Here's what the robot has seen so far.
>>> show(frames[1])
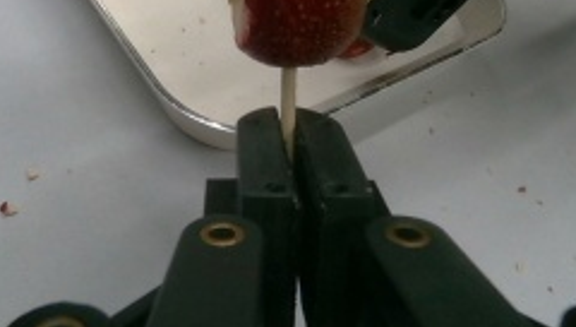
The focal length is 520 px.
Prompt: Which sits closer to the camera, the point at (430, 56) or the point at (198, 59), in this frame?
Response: The nearer one is the point at (198, 59).

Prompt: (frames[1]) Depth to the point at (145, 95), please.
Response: Around 0.155 meters.

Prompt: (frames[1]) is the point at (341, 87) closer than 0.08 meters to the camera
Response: nope

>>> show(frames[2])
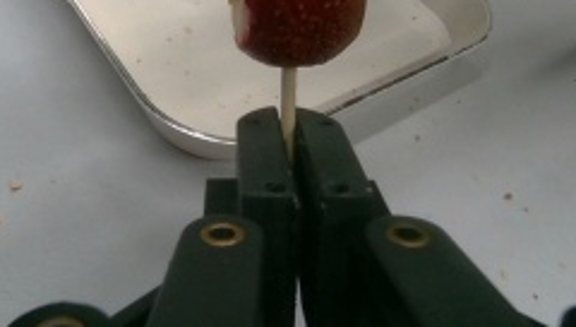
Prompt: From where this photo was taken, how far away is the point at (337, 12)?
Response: The depth is 0.074 meters.

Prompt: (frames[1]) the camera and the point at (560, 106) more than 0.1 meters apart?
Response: yep

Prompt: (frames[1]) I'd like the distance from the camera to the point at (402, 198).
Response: Maybe 0.162 meters.

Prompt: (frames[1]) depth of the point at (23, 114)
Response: Estimated at 0.139 meters.

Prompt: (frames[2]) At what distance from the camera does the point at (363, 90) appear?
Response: It's 0.184 meters away.

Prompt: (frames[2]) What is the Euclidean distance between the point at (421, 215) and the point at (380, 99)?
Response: I get 0.045 meters.

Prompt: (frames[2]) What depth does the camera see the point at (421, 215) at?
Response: The point at (421, 215) sits about 0.164 meters away.

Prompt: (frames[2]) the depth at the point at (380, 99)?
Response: The point at (380, 99) sits about 0.188 meters away.

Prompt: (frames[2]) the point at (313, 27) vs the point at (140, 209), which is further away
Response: It's the point at (140, 209).

